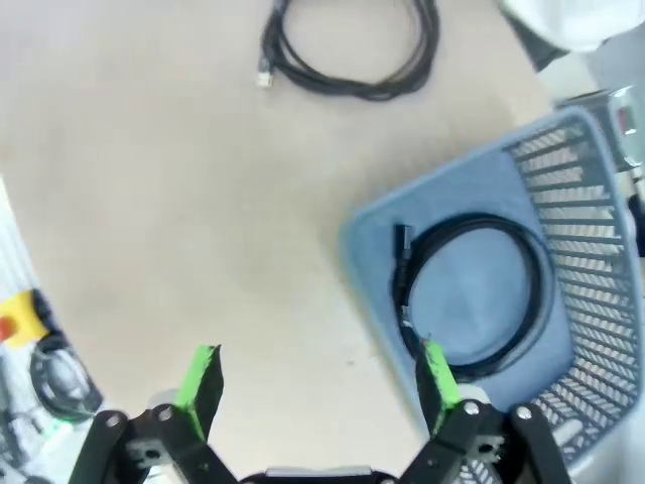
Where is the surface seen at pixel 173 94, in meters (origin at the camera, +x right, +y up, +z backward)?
(-0.141, 0.148, -0.303)

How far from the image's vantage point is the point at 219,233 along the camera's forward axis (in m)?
0.32

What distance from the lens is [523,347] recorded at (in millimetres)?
350

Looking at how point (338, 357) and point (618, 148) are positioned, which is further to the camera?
point (618, 148)

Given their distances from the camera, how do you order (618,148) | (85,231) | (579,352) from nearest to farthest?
(85,231)
(579,352)
(618,148)

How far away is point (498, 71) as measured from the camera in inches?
12.65

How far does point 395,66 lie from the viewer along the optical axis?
0.32 metres

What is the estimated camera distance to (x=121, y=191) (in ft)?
1.01

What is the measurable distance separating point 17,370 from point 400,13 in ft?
2.55

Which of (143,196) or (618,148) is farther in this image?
(618,148)

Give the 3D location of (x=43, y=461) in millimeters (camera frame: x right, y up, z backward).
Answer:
(-421, -317, -361)

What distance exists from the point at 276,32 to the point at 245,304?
25.1 centimetres

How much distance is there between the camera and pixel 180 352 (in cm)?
32.8

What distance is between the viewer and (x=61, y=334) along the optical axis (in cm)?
43.4

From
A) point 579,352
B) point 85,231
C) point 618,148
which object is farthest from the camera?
point 618,148

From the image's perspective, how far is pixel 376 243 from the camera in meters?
0.33

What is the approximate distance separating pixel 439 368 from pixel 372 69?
0.29 meters

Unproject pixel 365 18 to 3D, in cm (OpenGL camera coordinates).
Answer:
(4.2, 22.9, -30.7)

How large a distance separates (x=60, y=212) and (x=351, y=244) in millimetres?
297

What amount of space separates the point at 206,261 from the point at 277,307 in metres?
0.08

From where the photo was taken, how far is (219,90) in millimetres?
306

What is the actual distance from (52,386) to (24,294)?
0.16 m
